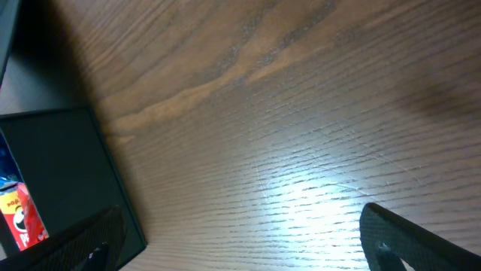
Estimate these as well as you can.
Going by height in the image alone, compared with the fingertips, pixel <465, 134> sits higher.
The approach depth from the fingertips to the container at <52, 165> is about 0.128 metres.
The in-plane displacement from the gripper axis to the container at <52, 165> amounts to 0.182 metres to the left and 0.054 metres down.
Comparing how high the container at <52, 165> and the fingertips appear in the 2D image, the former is higher.
